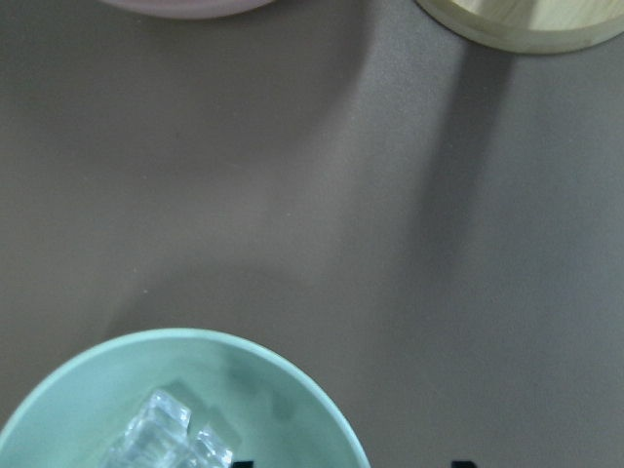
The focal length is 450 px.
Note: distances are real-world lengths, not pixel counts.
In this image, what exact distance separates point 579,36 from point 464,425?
18.8cm

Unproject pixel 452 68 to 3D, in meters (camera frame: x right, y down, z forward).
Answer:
(0.068, -0.080, 0.220)

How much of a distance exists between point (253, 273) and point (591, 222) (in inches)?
6.24

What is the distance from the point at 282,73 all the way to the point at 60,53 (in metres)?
0.114

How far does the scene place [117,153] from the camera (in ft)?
0.724

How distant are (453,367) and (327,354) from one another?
2.25 inches

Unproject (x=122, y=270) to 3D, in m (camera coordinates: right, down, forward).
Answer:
(-0.090, 0.018, 0.213)

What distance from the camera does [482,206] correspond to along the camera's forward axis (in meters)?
0.211

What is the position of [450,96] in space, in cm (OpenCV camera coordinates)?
(6.7, -6.6, 21.8)

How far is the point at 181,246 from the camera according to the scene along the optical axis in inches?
8.41

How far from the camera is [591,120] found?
0.214 meters

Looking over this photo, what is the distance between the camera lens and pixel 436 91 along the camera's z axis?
219 mm

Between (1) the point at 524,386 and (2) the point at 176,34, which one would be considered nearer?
(1) the point at 524,386

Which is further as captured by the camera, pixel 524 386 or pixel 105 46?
pixel 105 46

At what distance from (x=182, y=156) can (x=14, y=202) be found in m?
0.086

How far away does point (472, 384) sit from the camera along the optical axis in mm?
201

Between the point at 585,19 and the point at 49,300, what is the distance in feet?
0.933

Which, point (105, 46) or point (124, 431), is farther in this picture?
point (105, 46)

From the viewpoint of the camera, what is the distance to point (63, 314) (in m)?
0.212

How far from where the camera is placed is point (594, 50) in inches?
8.59

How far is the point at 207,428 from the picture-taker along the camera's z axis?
196 mm
